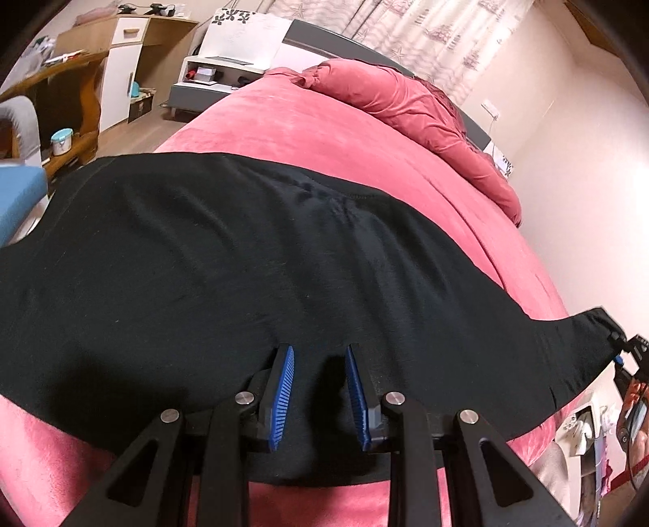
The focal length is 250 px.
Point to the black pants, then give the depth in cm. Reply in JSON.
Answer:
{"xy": [226, 276], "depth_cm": 12.4}

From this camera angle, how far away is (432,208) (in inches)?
15.60

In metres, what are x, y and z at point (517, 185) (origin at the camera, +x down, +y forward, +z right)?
(-0.921, 1.702, 1.921)

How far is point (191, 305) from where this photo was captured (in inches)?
4.22

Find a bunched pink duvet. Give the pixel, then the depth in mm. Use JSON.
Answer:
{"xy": [409, 105], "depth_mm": 887}

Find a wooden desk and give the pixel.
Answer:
(78,68)

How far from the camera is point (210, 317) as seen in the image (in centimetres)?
10.9

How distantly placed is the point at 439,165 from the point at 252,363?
101.4 centimetres

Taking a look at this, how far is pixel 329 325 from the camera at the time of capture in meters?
0.140

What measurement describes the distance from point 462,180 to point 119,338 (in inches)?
48.77

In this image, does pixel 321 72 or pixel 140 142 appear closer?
pixel 321 72

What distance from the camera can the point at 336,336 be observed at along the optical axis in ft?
0.453

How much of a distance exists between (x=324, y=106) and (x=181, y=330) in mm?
760

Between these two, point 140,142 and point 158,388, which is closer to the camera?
point 158,388

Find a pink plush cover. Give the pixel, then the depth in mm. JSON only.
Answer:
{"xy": [324, 133], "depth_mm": 409}

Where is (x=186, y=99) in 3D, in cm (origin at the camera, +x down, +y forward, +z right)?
(-109.2, 103.7, -79.6)

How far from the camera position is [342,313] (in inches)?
5.83

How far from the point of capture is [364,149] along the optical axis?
0.438m

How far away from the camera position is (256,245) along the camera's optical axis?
0.144m

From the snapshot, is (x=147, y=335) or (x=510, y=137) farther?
(x=510, y=137)

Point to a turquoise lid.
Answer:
(62, 133)

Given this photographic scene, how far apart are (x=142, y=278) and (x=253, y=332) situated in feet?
0.206
